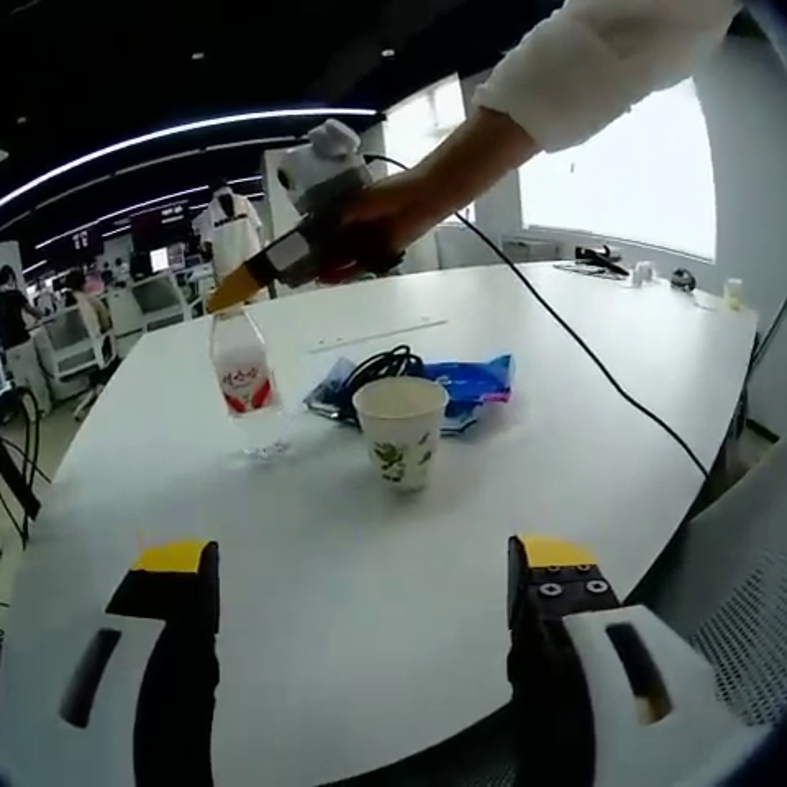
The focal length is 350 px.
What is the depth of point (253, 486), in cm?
31.0
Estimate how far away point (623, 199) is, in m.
1.66
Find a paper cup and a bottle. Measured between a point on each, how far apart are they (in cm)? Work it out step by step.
Paper cup: pixel (394, 451), depth: about 26.1 cm
Bottle: pixel (241, 368), depth: about 28.6 cm
Gap across the image: about 14.4 cm
Depth gap = 28.6 - 26.1 = 2.5 cm
Distance = sqrt(gap across the image^2 + depth gap^2) = sqrt(14.4^2 + 2.5^2) = 14.6 cm
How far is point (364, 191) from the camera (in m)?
0.26
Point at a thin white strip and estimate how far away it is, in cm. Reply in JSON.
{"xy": [336, 110], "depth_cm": 347.9}
